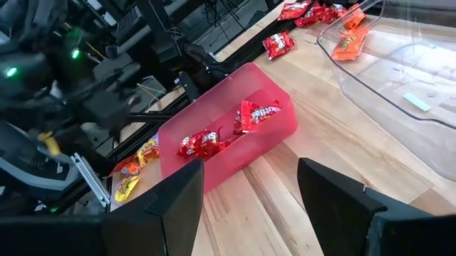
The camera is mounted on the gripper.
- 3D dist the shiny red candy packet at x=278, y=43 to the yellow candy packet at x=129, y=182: 49 cm
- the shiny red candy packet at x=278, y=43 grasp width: 6 cm
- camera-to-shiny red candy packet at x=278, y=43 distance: 57 cm
